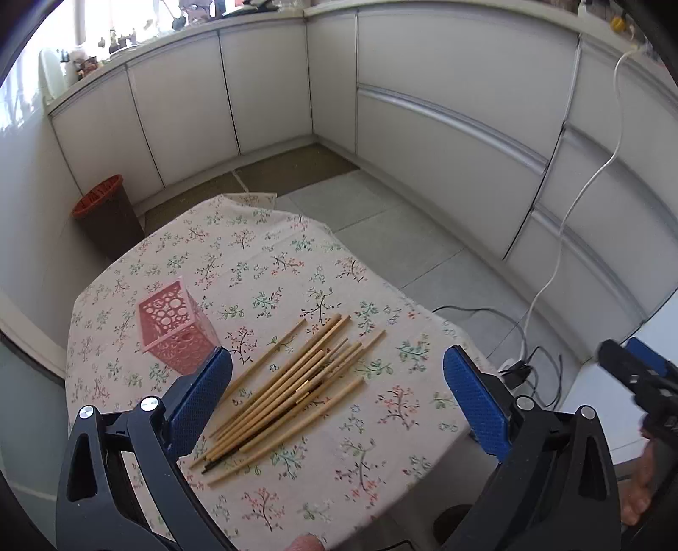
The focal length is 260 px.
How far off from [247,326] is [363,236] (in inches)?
22.60

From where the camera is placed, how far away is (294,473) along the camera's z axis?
228 mm

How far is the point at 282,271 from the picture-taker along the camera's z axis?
16.24 inches

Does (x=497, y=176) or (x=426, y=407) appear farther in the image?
(x=497, y=176)

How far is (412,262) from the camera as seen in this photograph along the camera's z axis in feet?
2.518

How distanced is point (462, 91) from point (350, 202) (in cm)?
57.9

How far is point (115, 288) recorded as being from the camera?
0.392 metres

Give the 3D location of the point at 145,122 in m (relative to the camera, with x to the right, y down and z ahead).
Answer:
(-0.805, -0.644, 0.713)

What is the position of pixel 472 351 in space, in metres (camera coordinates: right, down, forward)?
(0.186, 0.104, 0.322)

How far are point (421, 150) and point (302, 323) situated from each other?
66.7cm

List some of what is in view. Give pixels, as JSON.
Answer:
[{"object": "pink perforated holder", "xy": [174, 329]}]

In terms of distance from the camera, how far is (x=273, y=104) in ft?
3.319

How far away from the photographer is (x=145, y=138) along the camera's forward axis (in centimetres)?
76.4

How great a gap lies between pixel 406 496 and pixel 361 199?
937 millimetres

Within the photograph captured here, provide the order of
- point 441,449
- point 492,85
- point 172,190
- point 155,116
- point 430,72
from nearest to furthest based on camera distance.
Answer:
1. point 441,449
2. point 492,85
3. point 430,72
4. point 155,116
5. point 172,190

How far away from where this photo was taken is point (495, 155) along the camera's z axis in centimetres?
51.0

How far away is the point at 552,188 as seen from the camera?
41.3 cm

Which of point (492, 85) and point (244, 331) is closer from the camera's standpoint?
point (244, 331)
